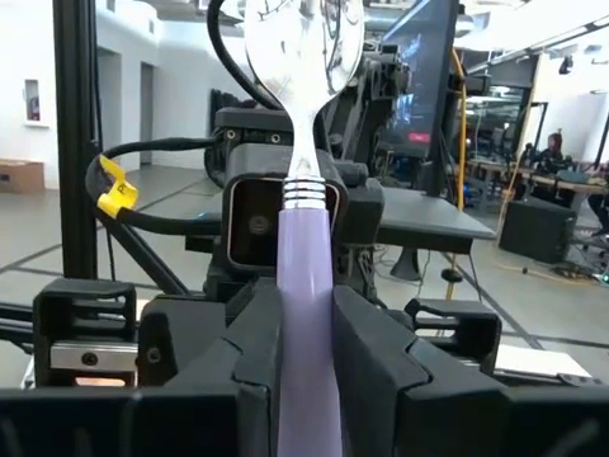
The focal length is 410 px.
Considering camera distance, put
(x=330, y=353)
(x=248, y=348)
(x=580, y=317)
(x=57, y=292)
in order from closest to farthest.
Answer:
(x=248, y=348), (x=330, y=353), (x=57, y=292), (x=580, y=317)

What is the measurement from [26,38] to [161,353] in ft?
18.49

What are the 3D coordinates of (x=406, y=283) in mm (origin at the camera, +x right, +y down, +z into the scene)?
(769, 421, 3207)

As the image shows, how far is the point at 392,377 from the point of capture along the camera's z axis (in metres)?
0.07

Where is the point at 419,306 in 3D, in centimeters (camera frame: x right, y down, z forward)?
(4.7, 3.2, 17.3)

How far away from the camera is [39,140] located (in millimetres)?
4607

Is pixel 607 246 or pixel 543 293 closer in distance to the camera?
pixel 543 293

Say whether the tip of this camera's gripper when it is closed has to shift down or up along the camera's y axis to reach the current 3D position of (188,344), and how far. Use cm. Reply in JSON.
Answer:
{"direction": "down", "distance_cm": 2.1}

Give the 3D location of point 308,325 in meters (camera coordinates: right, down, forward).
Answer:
(0.001, 0.024, 0.101)

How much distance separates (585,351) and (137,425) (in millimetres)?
3079

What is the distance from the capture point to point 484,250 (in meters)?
4.39

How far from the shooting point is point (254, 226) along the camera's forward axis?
6.65 inches

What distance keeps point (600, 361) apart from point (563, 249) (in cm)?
189.4

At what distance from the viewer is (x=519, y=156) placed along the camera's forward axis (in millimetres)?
4804

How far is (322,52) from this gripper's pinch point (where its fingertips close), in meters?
0.07

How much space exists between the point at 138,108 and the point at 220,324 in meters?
5.89

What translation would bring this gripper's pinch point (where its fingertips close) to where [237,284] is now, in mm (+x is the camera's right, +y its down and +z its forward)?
(-31, 5, 67)

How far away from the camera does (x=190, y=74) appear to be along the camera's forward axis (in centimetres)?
554.8

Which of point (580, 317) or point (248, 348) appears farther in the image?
point (580, 317)

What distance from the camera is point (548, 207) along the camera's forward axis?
161.55 inches

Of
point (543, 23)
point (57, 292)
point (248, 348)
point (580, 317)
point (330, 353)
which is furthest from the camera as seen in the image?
point (543, 23)

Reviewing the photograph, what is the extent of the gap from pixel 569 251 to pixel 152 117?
5.21 m

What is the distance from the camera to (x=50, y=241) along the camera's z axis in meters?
3.27

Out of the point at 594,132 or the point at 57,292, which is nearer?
the point at 57,292

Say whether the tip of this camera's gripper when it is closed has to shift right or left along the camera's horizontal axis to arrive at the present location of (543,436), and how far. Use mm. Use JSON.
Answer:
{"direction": "right", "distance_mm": 20}

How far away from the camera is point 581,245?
165.01 inches

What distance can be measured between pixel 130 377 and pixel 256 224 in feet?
0.27
